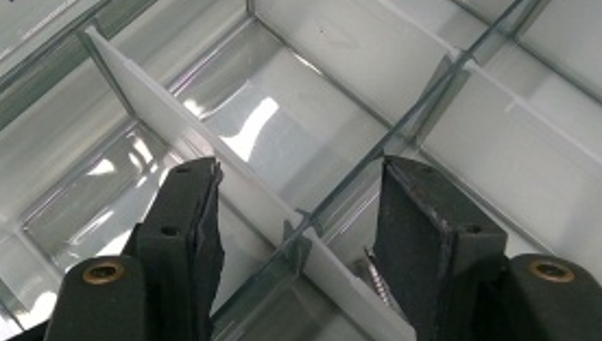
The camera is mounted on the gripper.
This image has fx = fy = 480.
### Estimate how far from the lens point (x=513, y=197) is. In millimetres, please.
122 millimetres

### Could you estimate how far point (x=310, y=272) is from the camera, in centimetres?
11.5 centimetres

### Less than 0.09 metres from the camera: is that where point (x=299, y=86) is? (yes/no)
No

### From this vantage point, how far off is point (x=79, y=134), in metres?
0.135 metres

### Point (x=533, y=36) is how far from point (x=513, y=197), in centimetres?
5.3 centimetres

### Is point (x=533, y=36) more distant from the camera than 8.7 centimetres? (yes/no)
Yes

